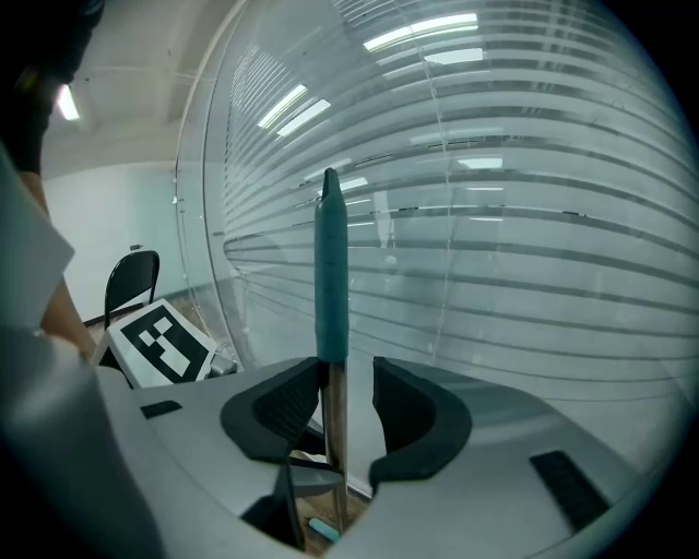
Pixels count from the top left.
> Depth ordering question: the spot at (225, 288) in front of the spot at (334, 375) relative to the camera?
No.
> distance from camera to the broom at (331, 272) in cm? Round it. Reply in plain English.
From where the picture was taken, the broom at (331, 272) is about 9 cm away.
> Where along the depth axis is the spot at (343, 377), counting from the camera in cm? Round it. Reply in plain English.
Seen from the camera, the spot at (343, 377) lies at a depth of 9 cm.
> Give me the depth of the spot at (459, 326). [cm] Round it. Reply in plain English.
Relative to the camera, the spot at (459, 326) sits at a depth of 11 cm.
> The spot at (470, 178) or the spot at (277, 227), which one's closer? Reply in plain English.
Of the spot at (277, 227) and the spot at (470, 178), the shallower in depth is the spot at (470, 178).
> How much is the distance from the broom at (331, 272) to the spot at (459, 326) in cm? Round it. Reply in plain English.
The broom at (331, 272) and the spot at (459, 326) are 10 cm apart.
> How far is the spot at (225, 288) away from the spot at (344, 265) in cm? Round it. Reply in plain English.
Between the spot at (225, 288) and the spot at (344, 265), the distance is 49 cm.
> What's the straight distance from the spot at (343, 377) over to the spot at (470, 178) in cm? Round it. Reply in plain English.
The 3D distance between the spot at (343, 377) and the spot at (470, 178) comes to 15 cm.
